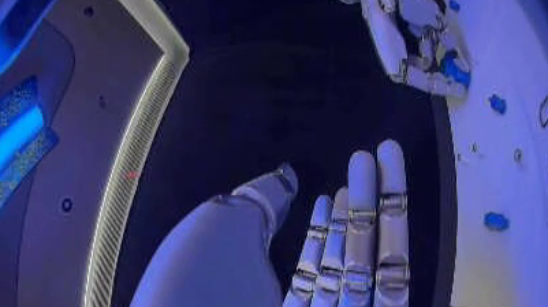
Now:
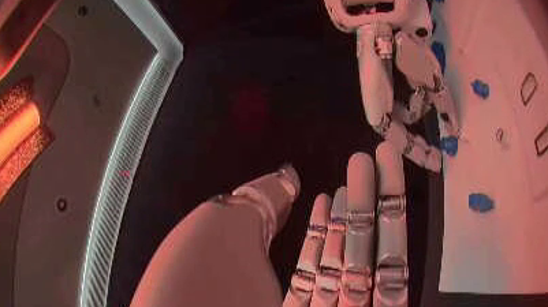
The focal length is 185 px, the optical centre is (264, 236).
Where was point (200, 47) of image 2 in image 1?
[206, 49]
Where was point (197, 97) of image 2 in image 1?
[203, 100]
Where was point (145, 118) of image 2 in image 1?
[150, 120]
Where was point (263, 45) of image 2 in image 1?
[269, 49]
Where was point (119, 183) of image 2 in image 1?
[125, 185]
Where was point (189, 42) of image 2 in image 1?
[195, 44]
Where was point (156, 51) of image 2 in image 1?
[162, 52]
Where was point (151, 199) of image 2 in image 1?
[155, 202]
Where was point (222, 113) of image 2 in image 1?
[228, 117]
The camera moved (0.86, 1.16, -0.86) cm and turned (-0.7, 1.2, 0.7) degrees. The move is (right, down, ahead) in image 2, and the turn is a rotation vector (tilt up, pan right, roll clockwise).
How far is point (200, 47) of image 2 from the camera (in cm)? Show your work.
Match in image 1: (206, 49)
Lens distortion: too large to triangulate
Depth ≈ 134.1 cm
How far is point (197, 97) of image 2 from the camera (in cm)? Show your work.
Match in image 1: (203, 100)
Lens distortion: too large to triangulate
Depth ≈ 112.0 cm
